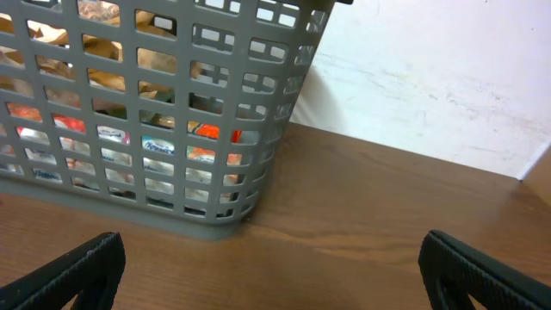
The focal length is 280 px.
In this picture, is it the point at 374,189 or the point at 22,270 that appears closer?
the point at 22,270

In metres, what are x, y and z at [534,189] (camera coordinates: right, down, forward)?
(0.570, 0.079, 0.604)

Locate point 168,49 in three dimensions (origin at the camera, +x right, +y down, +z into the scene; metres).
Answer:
(-0.067, -0.067, 0.178)

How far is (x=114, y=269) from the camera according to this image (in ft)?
0.299

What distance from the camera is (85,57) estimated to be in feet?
0.610

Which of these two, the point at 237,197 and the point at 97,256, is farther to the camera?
the point at 237,197

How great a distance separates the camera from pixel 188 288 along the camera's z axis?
0.254 m

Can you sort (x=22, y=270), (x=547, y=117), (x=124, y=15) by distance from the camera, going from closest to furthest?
(x=124, y=15) → (x=22, y=270) → (x=547, y=117)

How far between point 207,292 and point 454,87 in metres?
0.584

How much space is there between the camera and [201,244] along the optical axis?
297 mm

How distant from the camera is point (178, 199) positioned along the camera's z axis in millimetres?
259

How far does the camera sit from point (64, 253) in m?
0.255

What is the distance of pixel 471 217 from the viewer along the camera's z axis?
459 mm

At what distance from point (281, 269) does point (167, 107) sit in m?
0.200

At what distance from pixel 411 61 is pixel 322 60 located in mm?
174

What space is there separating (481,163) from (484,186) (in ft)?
0.302

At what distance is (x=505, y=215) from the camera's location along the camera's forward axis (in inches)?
19.28

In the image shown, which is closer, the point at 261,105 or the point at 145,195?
the point at 261,105

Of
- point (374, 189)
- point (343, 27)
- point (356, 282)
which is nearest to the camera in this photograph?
point (356, 282)

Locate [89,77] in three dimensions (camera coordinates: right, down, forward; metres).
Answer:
(-0.134, -0.056, 0.203)

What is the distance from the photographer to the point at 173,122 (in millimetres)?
219

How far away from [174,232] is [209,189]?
91mm

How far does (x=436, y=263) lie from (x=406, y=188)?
1.488 feet
